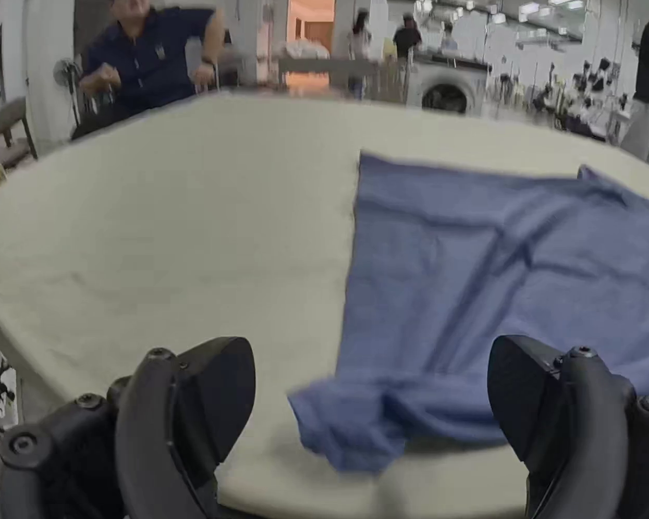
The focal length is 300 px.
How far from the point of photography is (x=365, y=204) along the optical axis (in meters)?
0.358

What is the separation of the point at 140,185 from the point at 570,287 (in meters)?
0.590

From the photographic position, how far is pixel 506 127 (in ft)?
2.741

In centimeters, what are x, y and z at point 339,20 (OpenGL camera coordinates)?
(13.4, 527.4, -511.2)

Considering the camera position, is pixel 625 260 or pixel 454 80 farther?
pixel 454 80

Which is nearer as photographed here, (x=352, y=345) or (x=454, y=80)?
(x=352, y=345)

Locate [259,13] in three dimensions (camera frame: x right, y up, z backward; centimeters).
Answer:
(-166.6, 516.0, -480.7)

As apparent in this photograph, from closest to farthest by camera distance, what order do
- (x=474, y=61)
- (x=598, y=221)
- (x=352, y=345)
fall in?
(x=352, y=345)
(x=598, y=221)
(x=474, y=61)

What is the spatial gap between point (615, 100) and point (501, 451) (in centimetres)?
599.4

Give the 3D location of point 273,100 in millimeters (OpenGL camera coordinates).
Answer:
(-202, 565, -964)

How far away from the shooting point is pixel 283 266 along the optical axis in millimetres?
280

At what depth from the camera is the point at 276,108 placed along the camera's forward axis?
866 mm

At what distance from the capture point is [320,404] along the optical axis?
167 millimetres

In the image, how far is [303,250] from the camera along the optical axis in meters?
0.299

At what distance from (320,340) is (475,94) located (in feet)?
7.356

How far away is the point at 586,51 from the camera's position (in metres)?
3.637

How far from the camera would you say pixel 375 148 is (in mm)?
557

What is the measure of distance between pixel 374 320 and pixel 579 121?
5387 mm

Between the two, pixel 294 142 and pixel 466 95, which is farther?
pixel 466 95

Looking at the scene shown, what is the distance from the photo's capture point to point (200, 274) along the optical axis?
0.267 metres

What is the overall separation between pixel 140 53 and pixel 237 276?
1.429 meters

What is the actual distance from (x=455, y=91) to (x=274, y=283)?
222.3cm

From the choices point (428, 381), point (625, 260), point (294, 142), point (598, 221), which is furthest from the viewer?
point (294, 142)
